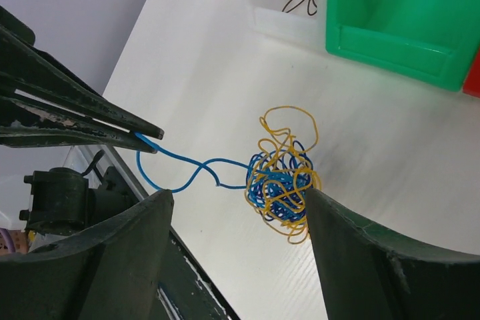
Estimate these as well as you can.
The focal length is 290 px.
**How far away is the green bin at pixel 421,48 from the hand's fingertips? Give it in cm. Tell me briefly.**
About 18.1 cm.

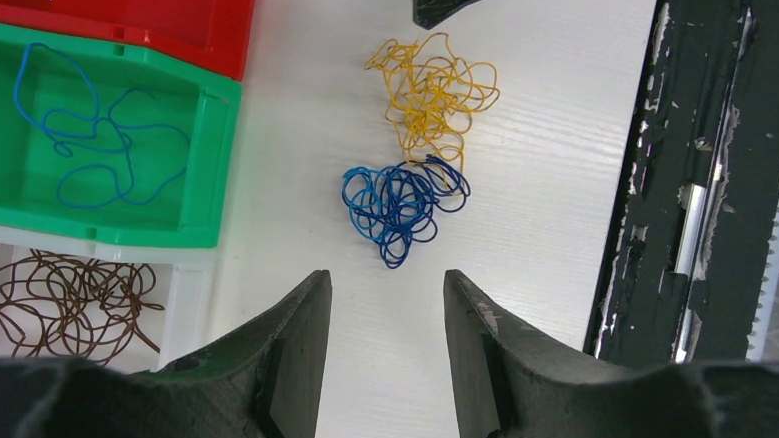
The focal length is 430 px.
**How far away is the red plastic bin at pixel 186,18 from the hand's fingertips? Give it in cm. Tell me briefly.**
About 29.8 cm.

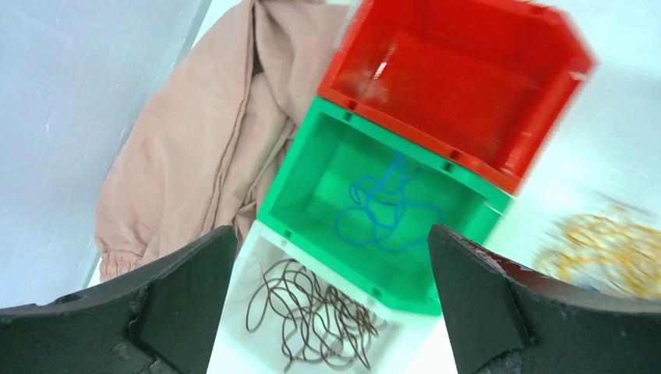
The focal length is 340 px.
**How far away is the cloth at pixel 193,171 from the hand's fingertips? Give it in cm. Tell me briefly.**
About 24.7 cm.

